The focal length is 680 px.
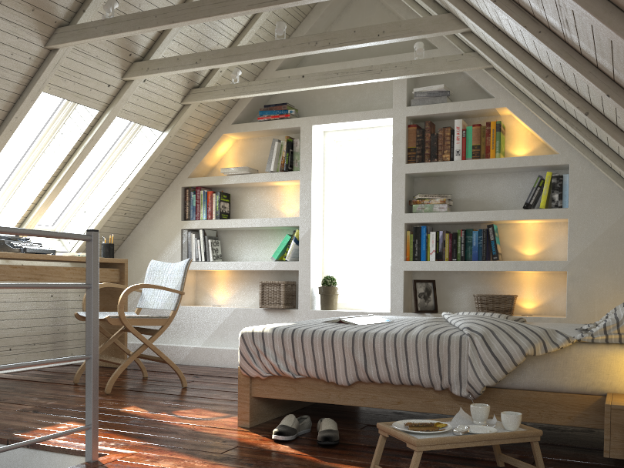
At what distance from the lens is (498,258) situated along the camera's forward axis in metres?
4.35

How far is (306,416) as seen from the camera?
2.89 m

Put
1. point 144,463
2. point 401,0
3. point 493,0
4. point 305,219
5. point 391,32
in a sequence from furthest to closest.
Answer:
1. point 305,219
2. point 401,0
3. point 391,32
4. point 144,463
5. point 493,0

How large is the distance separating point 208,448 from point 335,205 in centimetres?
284

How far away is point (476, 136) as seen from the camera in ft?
14.7

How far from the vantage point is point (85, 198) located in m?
5.15

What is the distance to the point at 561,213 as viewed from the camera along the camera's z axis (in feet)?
13.7

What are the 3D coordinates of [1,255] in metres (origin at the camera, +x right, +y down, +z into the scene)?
(-1.83, 0.13, 4.00)

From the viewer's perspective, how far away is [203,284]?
5.48 m

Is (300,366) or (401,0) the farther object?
(401,0)

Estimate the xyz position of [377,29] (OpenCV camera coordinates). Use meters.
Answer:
(0.33, -1.03, 3.55)

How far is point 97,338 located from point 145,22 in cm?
173

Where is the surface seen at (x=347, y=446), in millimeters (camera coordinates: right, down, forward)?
(138, 840, 2609)

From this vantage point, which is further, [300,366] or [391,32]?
[391,32]

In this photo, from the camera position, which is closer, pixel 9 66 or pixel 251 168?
pixel 9 66

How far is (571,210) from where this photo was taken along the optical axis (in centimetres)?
415

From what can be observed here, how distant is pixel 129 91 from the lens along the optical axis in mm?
4308

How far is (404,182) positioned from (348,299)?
100 centimetres

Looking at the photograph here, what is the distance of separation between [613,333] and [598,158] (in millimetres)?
1535

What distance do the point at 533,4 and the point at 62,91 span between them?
2.90 meters

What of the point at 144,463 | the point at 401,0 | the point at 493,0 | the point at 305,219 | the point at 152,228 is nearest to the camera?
the point at 493,0

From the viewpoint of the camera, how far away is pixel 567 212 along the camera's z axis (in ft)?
13.7

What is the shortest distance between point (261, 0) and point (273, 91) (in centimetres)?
133
